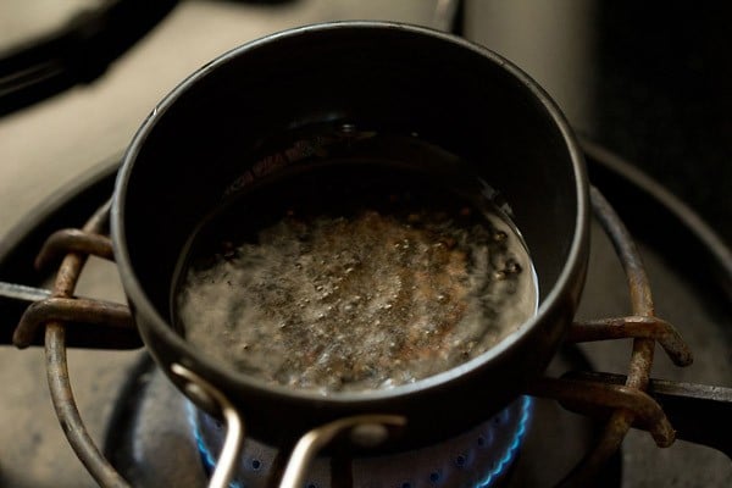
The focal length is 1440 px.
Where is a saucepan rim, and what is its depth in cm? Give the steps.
Position in the image: (371, 394)
Opposite edges: (115, 240), (587, 208)
Span in the image = √((587 − 115)² + (240 − 208)²) = 473 px
Actual span ≈ 13.0 cm
Distance = focal length × actual span ÷ span in the image = 1440 × 13.0 ÷ 473 = 39.6 cm
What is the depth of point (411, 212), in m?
0.498
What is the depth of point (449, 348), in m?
0.447
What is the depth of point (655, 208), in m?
0.529
